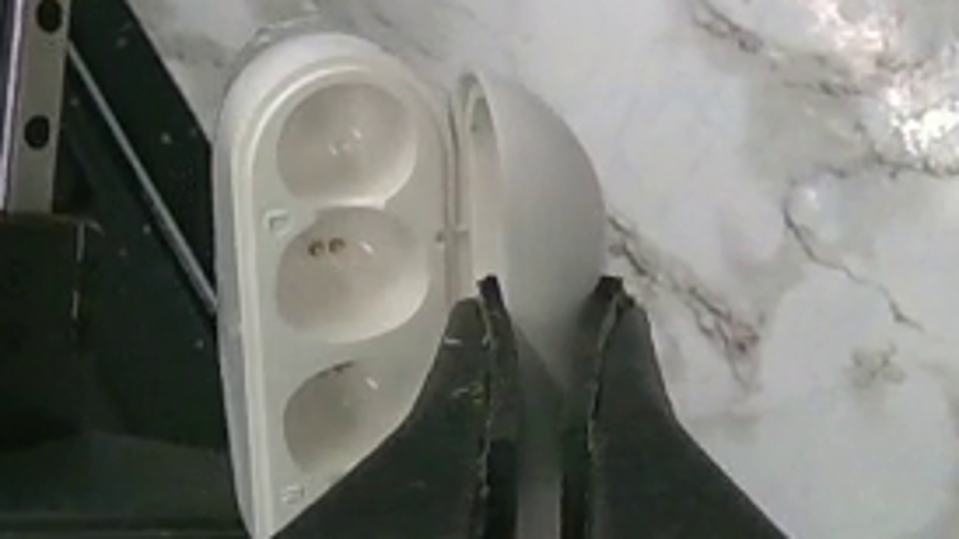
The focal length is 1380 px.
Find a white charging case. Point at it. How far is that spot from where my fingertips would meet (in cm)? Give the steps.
Where the fingertips would meet: at (562, 329), depth ≈ 14.9 cm
White charging case: at (372, 194), depth ≈ 14.9 cm
Forward = object depth - fingertip depth = 14.9 - 14.9 = 0.0 cm
Right of the fingertips ≈ -2.1 cm
Down from the fingertips ≈ -1.5 cm
Total distance = sqrt(forward^2 + right^2 + down^2) = sqrt(0.0^2 + (-2.1)^2 + (-1.5)^2) = 2.6 cm
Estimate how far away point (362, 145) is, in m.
0.149
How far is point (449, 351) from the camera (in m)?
0.127
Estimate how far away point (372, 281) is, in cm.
15.1
